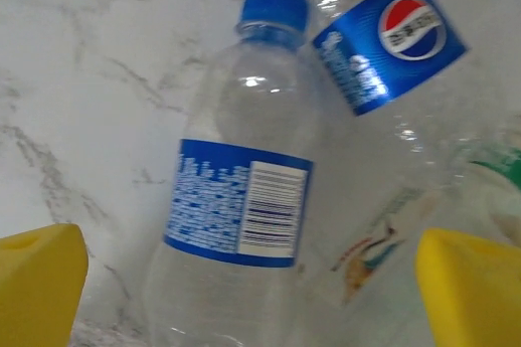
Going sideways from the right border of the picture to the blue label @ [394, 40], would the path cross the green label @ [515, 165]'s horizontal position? yes
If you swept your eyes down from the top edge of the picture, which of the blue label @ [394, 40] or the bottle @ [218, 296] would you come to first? the blue label
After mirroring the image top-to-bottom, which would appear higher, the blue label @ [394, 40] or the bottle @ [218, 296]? the bottle
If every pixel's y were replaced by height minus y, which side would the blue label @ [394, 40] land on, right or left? right
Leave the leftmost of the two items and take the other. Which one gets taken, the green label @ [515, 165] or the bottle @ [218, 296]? the green label
